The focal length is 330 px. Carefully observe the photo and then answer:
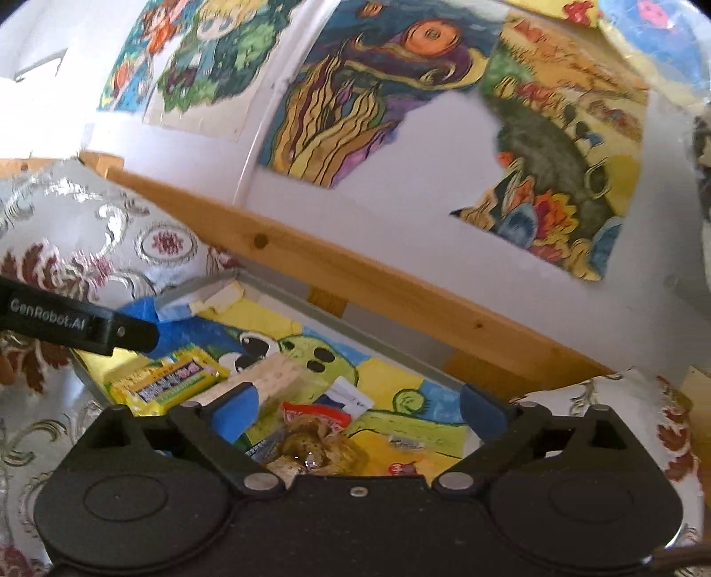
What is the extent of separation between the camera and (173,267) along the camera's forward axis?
13.02 inches

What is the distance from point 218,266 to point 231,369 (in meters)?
0.153

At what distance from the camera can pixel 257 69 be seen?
1.357 feet

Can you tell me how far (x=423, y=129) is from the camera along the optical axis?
393mm

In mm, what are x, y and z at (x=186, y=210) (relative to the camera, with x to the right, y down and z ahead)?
(-246, -134, 411)

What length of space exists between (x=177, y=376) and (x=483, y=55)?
1.769ft

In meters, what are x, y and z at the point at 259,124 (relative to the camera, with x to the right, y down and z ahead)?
(-0.152, -0.273, 0.433)

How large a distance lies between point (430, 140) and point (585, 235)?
24.9 centimetres

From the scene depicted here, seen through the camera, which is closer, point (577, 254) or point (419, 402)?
point (419, 402)

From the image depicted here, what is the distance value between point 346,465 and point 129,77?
83.7 centimetres

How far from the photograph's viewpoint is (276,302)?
0.405 meters

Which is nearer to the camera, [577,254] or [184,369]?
[184,369]

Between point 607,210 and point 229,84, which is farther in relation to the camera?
point 229,84

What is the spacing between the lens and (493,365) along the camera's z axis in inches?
14.41

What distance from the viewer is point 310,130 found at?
1.385 feet

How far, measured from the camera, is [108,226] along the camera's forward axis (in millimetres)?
288

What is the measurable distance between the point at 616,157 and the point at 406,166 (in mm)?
313

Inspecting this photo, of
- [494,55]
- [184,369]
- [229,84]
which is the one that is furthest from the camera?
[229,84]

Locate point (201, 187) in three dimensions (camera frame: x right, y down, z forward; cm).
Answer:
(-26.0, -19.2, 47.5)

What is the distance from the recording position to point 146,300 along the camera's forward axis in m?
0.283

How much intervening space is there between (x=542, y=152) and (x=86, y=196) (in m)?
0.585

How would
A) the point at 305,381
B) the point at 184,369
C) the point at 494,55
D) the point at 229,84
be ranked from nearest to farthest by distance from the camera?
the point at 184,369
the point at 305,381
the point at 494,55
the point at 229,84

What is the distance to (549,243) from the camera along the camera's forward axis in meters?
0.388
